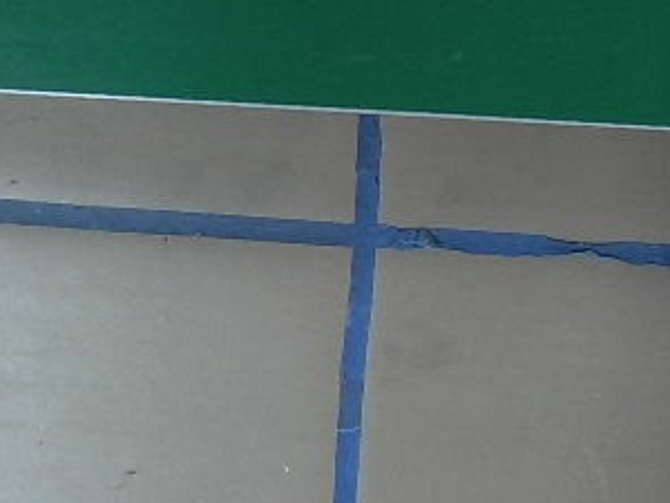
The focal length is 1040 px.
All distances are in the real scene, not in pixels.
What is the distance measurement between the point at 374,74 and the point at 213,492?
0.201 metres

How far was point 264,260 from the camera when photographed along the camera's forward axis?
439 millimetres

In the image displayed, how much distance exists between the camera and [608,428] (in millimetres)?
444

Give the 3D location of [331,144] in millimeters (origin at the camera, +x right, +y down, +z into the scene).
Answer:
(-1, -44, 433)

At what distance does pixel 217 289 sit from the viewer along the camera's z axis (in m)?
0.440

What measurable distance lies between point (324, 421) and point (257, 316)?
5.4 cm

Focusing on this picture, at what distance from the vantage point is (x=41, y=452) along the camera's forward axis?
0.449 metres

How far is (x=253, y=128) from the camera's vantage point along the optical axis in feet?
1.421

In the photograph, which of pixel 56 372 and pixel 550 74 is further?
pixel 56 372

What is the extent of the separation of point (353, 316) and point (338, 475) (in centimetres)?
7.1

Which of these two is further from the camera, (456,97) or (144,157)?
(144,157)

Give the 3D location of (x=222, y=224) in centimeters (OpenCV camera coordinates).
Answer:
(-4.7, -1.1, 43.8)

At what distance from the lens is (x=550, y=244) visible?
436 millimetres

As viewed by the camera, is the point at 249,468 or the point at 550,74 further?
the point at 249,468

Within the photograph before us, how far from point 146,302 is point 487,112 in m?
0.171

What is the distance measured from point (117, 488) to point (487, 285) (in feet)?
0.602

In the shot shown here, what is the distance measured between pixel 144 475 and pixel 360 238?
0.459 ft

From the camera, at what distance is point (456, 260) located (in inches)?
17.24

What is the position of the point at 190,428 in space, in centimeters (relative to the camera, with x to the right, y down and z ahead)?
(-6.2, 7.6, 44.7)

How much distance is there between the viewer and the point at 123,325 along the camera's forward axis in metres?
0.443

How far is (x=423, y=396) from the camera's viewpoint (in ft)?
1.457
